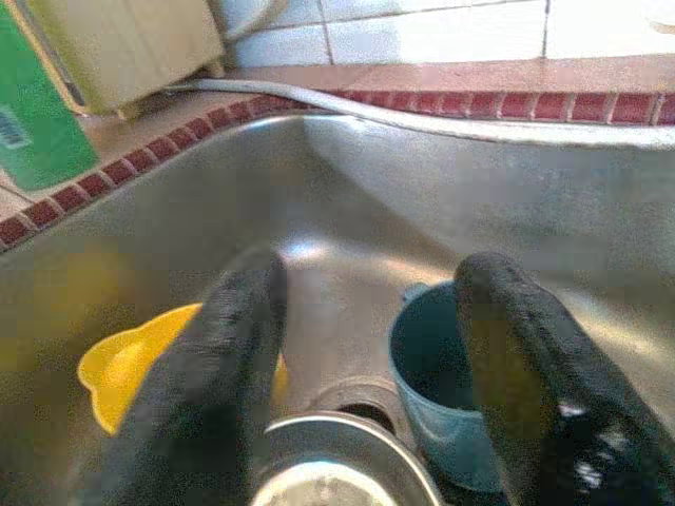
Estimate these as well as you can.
From this vantage point, how far off is the steel bowl near column 339, row 464 (inches)? Number only.
Answer: 10.0
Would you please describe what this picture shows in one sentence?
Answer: Two dark gripper fingers reach into a stainless steel sink holding a yellow item, a round metal container and a blue-green cup, with a red-tiled edge and a white cable behind.
how far apart pixel column 27, row 133 and the steel bowl near column 339, row 464
Use inches. Number only.
Answer: 11.6
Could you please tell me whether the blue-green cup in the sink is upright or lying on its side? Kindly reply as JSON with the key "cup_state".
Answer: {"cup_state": "upright"}
Let me know the depth of pixel column 109, row 147. Use inches. Number only.
Answer: 13.6
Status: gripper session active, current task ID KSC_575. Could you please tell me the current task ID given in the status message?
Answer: KSC_575
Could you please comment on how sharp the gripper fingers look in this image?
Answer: Somewhat blurry and grainy.
